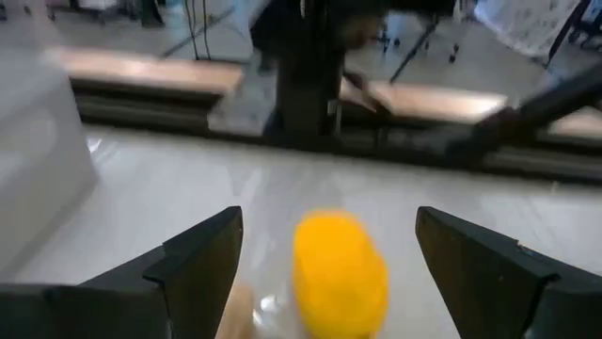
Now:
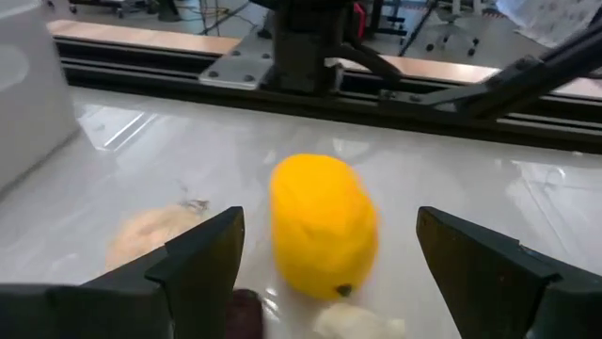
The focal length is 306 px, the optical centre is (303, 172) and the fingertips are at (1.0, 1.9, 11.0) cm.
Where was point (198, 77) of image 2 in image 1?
[204, 120]
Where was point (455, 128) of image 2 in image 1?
[446, 167]
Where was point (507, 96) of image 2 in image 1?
[492, 141]
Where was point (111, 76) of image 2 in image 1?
[116, 115]
